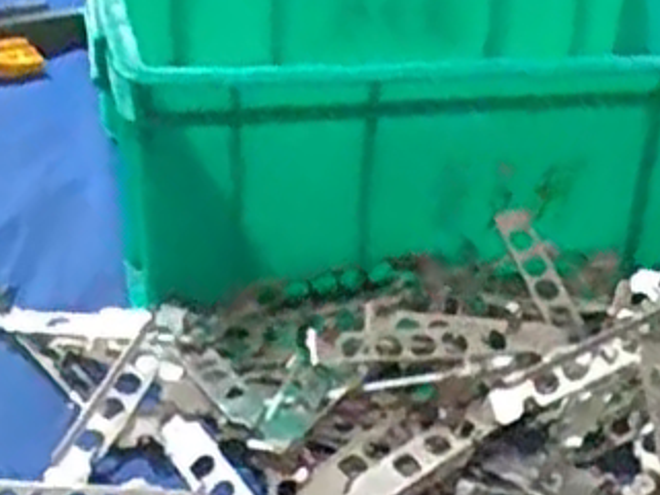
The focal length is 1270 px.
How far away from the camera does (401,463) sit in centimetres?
56.4

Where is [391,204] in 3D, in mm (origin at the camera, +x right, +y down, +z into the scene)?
(33, -23, 680)

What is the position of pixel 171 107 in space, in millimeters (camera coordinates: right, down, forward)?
(-75, -67, 620)

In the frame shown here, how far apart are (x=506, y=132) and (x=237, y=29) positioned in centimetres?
29.9

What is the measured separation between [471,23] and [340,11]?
96mm

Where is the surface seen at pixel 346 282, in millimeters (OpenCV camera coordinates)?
(9, 19, 682)

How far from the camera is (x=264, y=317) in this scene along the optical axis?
2.202 ft

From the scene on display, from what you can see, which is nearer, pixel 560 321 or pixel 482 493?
pixel 482 493

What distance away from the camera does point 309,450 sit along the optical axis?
1.899 feet

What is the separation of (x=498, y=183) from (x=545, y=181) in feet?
0.091

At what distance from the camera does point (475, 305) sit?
0.626m

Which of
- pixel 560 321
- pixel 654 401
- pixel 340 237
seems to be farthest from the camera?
pixel 340 237

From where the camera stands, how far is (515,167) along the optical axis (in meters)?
0.690

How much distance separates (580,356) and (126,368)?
219 millimetres

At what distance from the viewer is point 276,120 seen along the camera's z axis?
2.097ft

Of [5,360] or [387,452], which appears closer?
[387,452]

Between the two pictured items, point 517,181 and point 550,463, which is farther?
point 517,181

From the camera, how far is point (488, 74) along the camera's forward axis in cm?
65.4

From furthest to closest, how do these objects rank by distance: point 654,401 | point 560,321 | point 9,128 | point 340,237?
1. point 9,128
2. point 340,237
3. point 560,321
4. point 654,401

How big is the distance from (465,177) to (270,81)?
12.5 centimetres

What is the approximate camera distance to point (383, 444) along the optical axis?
57.9 cm

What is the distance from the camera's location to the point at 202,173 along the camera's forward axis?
0.645m

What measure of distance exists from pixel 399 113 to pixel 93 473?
231 millimetres
